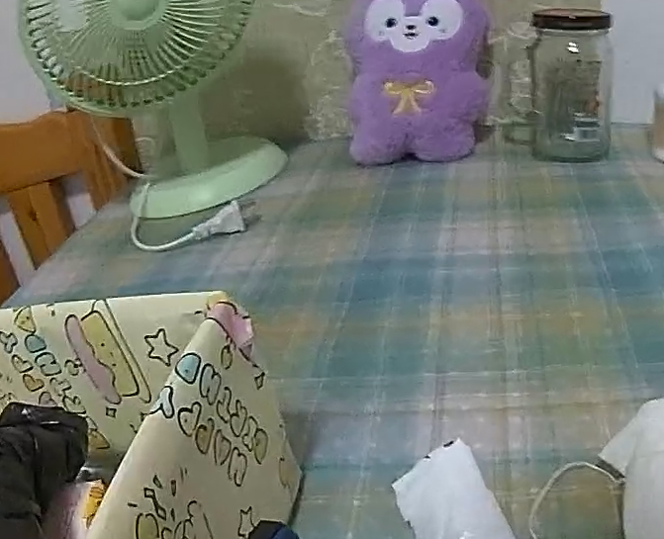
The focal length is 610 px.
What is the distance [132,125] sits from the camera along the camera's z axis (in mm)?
749

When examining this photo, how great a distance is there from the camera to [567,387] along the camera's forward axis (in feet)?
0.903

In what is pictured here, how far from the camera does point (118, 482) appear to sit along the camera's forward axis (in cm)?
14.4

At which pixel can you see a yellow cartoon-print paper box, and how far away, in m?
(198,423), 0.179 m

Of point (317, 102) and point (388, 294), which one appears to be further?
point (317, 102)

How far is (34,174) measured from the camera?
77.7cm

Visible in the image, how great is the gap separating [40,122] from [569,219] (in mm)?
673

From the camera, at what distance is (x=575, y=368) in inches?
11.23

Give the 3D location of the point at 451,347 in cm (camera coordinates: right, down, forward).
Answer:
(6.4, 4.2, 32.1)

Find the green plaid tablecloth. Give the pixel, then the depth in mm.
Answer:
(564, 285), 352 mm

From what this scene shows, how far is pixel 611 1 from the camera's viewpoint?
1.817ft

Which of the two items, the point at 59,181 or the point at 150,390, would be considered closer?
the point at 150,390

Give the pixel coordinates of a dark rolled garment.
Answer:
[4,522]

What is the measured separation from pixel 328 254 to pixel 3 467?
0.300 meters

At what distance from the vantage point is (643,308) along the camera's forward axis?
318 mm

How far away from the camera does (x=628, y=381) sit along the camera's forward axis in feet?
0.880

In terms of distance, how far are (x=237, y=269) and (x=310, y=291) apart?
79mm

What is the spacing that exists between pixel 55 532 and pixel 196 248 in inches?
13.39

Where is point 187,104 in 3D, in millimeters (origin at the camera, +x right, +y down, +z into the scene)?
(-154, -168, 598)

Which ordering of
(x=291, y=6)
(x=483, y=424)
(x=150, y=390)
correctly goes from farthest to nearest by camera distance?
(x=291, y=6), (x=483, y=424), (x=150, y=390)

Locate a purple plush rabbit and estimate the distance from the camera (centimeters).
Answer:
(416, 62), 54.2 centimeters
